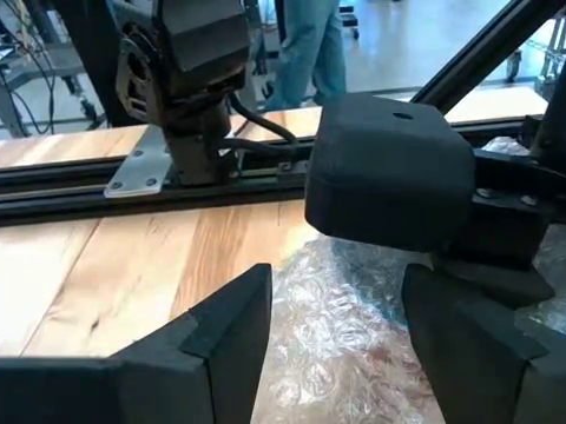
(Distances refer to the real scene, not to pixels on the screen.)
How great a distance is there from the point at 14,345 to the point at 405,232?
0.850 feet

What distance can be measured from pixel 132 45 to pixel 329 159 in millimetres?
206

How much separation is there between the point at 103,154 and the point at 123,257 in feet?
0.578

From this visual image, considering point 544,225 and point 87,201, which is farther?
point 87,201

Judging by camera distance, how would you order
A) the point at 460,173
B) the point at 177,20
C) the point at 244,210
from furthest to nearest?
1. the point at 244,210
2. the point at 177,20
3. the point at 460,173

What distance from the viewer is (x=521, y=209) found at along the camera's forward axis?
10.3cm

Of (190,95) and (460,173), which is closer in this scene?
(460,173)

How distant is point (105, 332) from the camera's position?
0.241 metres

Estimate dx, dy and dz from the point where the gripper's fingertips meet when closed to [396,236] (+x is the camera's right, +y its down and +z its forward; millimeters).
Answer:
(12, -14, -11)

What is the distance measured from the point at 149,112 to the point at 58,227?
0.456 ft

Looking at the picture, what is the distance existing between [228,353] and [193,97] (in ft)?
0.808

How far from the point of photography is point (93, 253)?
30.1 cm

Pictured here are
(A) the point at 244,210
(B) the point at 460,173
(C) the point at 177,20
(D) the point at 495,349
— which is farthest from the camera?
(A) the point at 244,210

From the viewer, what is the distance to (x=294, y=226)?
0.956 ft

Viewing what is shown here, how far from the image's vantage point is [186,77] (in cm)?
25.5

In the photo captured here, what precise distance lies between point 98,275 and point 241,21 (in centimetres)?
20.5

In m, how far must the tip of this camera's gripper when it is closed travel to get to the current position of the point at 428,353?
0.029

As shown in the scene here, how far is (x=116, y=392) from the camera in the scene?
36 mm

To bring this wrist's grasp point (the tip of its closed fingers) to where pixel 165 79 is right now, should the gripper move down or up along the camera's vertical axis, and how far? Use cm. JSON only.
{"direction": "up", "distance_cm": 10.7}

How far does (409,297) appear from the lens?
10.2 cm

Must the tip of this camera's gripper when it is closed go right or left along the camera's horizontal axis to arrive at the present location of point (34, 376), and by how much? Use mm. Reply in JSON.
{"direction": "left", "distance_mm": 40}

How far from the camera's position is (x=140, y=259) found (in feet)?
0.945

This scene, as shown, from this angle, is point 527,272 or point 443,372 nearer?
point 443,372

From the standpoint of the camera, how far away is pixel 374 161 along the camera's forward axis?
92mm

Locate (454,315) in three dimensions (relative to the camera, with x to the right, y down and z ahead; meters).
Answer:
(0.035, 0.021, 0.076)

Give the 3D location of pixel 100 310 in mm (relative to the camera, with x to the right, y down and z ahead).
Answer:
(-119, 64, 257)

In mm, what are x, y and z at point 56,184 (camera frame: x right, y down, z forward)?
(-208, -25, 364)
